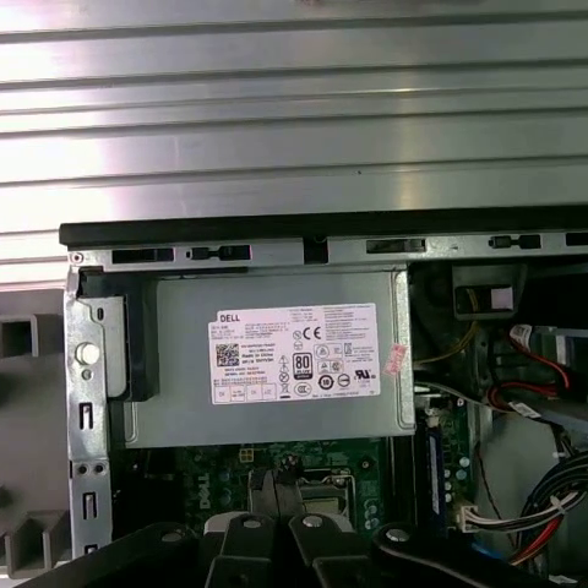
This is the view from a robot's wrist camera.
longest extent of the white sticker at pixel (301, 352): 3.0 in
